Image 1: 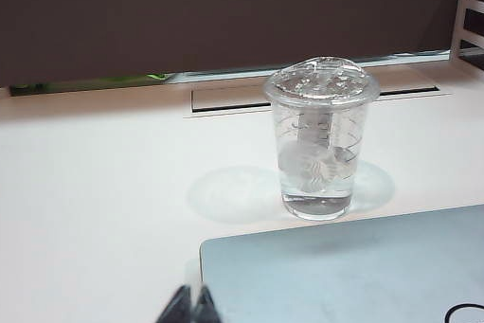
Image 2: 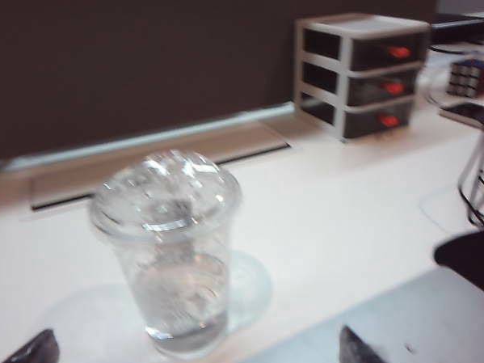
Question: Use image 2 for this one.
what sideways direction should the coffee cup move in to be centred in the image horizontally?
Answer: right

